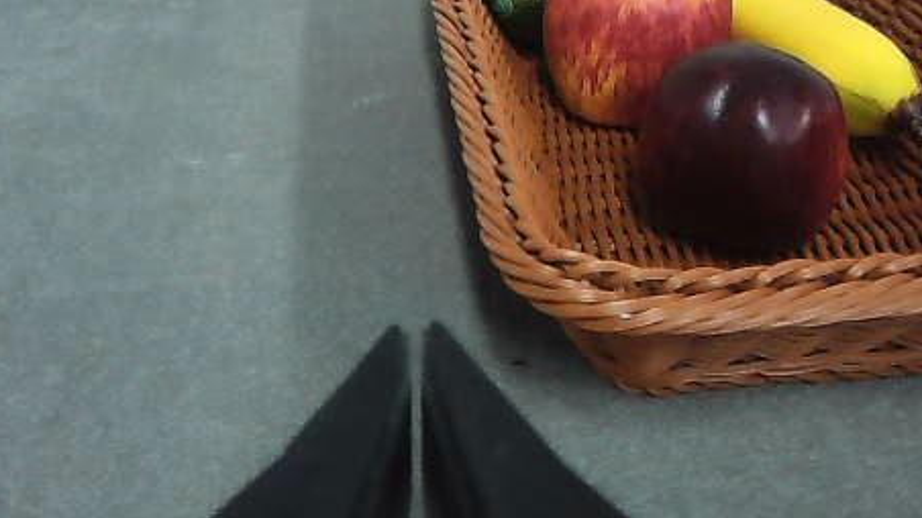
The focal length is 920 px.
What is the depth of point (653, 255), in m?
0.30
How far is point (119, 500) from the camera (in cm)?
24.0
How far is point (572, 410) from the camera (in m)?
0.26
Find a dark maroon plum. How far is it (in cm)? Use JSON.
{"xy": [743, 149], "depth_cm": 26.8}
